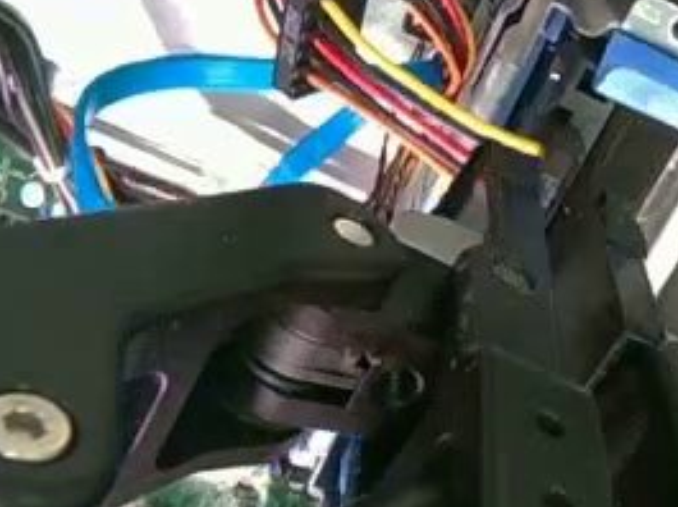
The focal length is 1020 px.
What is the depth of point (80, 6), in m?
0.314
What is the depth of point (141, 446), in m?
0.096
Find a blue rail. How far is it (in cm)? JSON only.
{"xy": [651, 75], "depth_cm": 15.5}
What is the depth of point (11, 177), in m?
0.320
